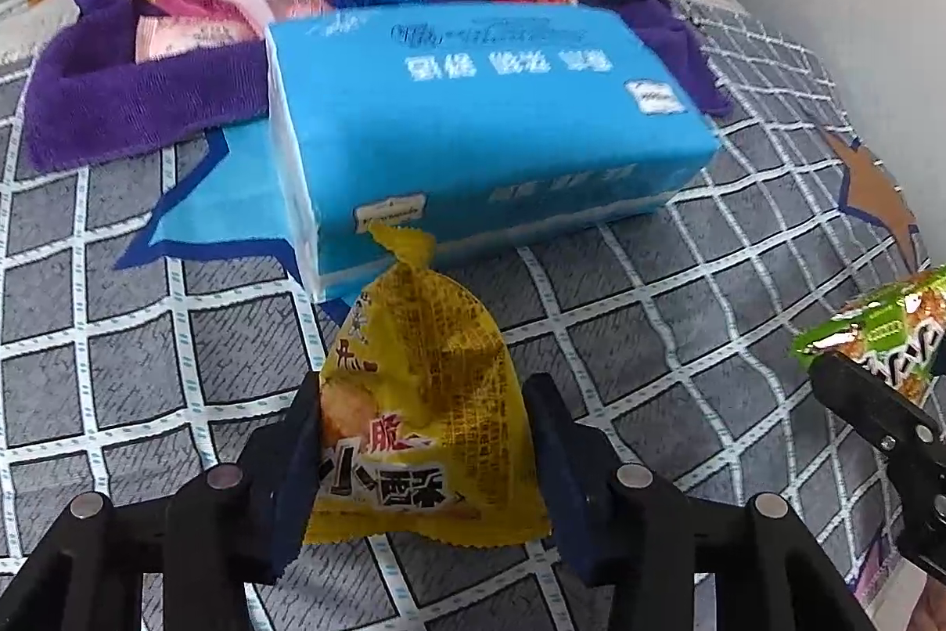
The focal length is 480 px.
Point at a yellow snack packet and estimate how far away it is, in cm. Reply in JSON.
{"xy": [420, 398], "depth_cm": 9.2}
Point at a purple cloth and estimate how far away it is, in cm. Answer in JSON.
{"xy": [94, 105], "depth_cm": 14.8}
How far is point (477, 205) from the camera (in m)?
0.14
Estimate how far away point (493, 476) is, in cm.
9.9
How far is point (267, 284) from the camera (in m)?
0.16
